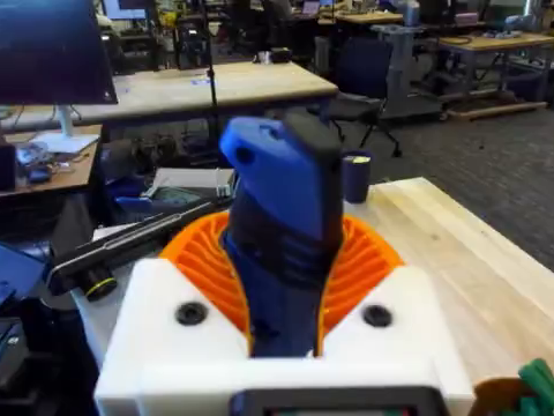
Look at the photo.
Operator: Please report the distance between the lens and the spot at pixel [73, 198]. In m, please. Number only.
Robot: 1.34
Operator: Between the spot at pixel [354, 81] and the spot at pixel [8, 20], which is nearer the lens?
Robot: spot at pixel [8, 20]
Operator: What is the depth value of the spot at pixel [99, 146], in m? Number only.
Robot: 1.68
